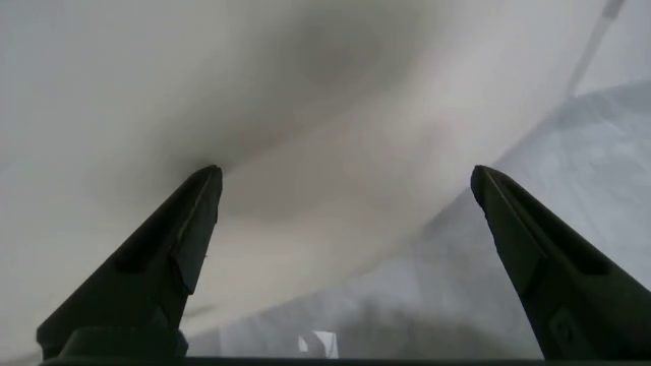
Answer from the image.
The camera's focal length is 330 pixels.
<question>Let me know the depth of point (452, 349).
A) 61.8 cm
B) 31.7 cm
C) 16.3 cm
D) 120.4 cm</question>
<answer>A)</answer>
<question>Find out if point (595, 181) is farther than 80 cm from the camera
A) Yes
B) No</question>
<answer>B)</answer>
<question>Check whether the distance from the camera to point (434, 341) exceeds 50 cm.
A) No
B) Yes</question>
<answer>B)</answer>
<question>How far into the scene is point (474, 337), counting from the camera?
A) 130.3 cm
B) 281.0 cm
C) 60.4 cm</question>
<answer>C)</answer>
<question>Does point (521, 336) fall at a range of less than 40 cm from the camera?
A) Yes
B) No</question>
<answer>B)</answer>
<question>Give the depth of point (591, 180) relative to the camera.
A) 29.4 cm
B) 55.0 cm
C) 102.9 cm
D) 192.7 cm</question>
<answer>B)</answer>
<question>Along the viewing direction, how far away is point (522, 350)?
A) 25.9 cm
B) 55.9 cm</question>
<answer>B)</answer>
